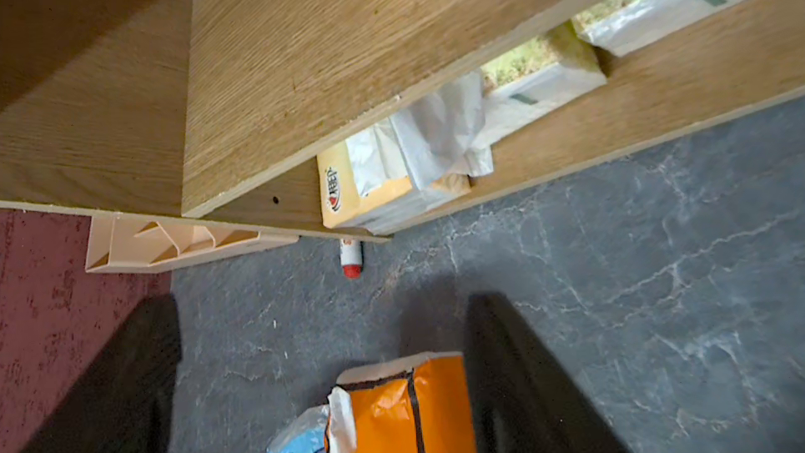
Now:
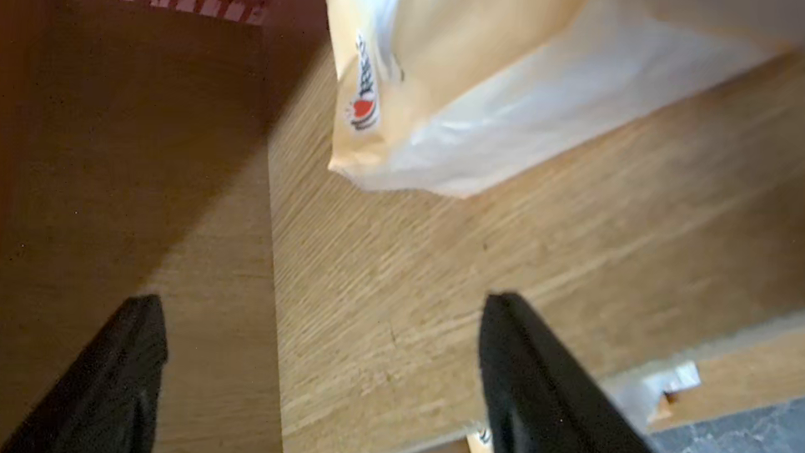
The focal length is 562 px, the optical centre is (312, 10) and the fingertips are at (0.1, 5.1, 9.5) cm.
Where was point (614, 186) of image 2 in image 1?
out of view
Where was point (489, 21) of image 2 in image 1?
out of view
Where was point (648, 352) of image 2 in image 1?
[469, 49]
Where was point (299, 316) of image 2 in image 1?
[209, 95]
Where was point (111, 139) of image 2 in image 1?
out of view
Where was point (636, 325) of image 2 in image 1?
[463, 35]
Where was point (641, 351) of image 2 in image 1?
[464, 48]
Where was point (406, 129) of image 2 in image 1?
out of view
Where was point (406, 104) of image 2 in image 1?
out of view
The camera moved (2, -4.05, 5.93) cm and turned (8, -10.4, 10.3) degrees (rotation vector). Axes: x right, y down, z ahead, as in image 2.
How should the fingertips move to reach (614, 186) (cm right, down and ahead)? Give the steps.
Match in image 1: out of view, so can't triangulate
Depth ≈ 12.8 cm
Right of the camera ≈ 6.9 cm
Down from the camera ≈ 3.8 cm
From the fingertips = (right, down, depth) - fingertips = (6.9, 3.8, 12.8) - (0.1, 5.1, 9.5) = (6.8, -1.3, 3.3) cm
Between the fingers? no
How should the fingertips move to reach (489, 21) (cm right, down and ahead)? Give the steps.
Match in image 1: out of view, so can't triangulate
Depth ≈ 10.9 cm
Right of the camera = (x - centre x) × depth / focal length = (489 - 312) × 10.9 / 562 = 3.4 cm
Down from the camera = (y - centre y) × depth / focal length = (21 - 10) × 10.9 / 562 = 0.2 cm
From the fingertips = (right, down, depth) - fingertips = (3.4, 0.2, 10.9) - (0.1, 5.1, 9.5) = (3.3, -4.9, 1.4) cm
Between the fingers? no
